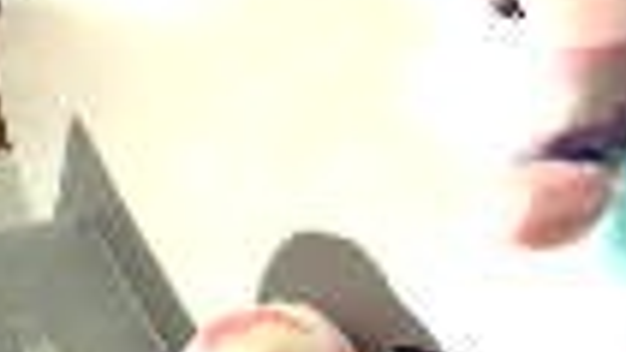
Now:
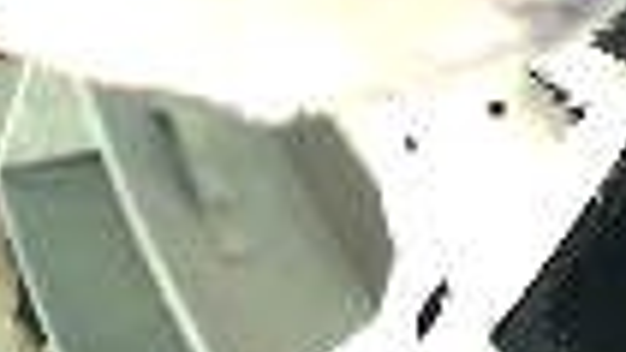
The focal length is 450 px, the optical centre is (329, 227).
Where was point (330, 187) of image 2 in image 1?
out of view
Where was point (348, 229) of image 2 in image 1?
out of view
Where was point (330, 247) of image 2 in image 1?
out of view
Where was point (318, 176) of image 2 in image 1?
out of view
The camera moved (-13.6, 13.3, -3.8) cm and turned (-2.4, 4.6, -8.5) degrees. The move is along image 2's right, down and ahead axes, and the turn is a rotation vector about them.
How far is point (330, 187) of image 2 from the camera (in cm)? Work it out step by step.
Match in image 1: out of view, so can't triangulate
Depth ≈ 36.7 cm
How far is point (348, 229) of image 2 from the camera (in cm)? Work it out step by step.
Match in image 1: out of view, so can't triangulate
Depth ≈ 36.2 cm
